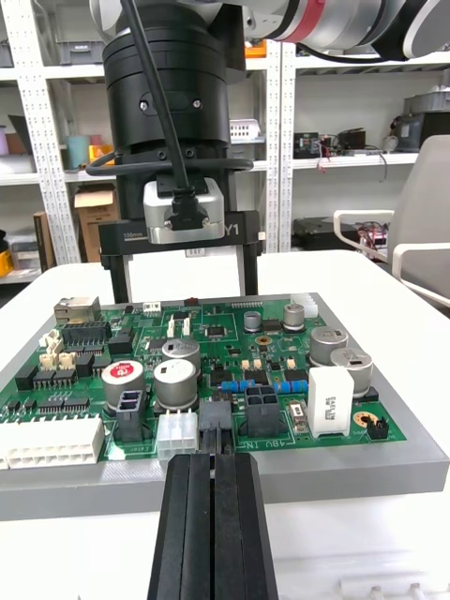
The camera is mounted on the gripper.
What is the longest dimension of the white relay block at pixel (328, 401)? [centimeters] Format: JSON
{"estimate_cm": 3}

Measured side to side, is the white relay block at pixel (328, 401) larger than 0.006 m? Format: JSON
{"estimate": true}

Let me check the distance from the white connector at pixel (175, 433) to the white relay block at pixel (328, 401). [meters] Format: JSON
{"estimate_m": 0.06}

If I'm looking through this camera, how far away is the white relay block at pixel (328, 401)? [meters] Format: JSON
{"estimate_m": 0.14}

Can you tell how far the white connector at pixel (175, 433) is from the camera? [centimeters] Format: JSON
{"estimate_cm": 13}

